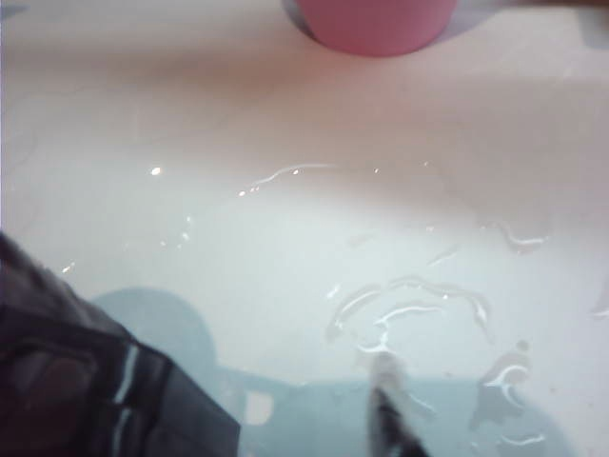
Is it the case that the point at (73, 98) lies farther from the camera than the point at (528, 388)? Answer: Yep
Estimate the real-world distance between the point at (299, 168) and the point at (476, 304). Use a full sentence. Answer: Going straight from the point at (299, 168) to the point at (476, 304) covers 9.6 cm.
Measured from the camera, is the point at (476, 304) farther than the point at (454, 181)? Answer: Nope
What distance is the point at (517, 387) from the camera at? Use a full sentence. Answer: From where the picture was taken, the point at (517, 387) is about 12.8 cm away.
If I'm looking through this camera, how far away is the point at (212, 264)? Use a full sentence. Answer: The distance between the lens and the point at (212, 264) is 17.6 cm.
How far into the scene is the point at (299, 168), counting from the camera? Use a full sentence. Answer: In camera coordinates, the point at (299, 168) has a depth of 19.9 cm.
